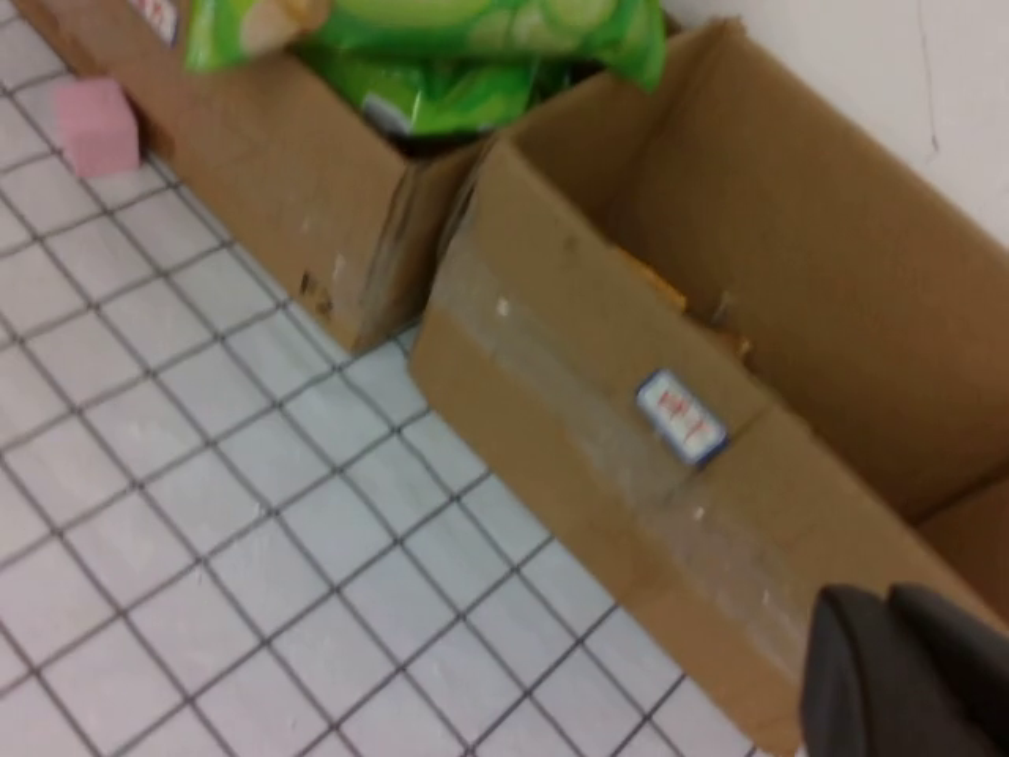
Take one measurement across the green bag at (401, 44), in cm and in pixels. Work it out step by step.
Physical span ~ 20.0 cm
Endpoints: (189, 44), (662, 44)
Span in pixels = 662 - 189 = 473 px
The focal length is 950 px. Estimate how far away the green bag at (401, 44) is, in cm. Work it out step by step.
Distance = focal length * physical span / span in pixels = 950 * 20.0 / 473 = 40.2 cm
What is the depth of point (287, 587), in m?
0.441
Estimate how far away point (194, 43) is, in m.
0.375
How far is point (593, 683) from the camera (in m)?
0.469
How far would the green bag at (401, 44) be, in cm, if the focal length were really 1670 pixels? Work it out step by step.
Distance = focal length * physical span / span in pixels = 1670 * 20.0 / 473 = 70.6 cm
